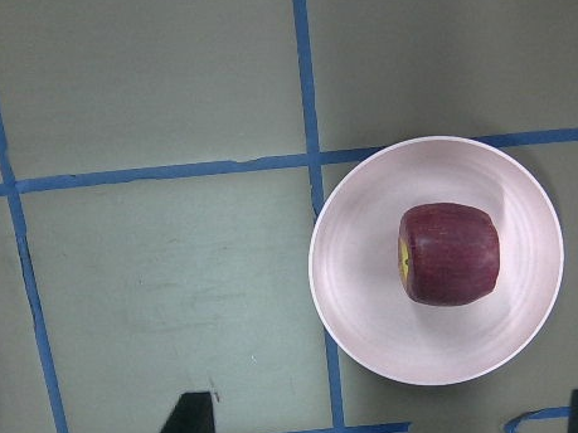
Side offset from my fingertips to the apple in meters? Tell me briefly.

0.051 metres right to line up with the apple.

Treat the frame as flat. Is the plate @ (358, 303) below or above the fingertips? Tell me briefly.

The plate @ (358, 303) appears above the fingertips in the frame.

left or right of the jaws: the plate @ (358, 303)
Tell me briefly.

Should be left.

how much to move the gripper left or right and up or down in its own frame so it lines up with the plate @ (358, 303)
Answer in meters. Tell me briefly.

Move the gripper 0.010 metres left and 0.062 metres down.

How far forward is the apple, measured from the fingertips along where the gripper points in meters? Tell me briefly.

The apple: 0.244 metres.

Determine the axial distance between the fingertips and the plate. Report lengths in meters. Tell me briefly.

0.318 metres along the approach axis.

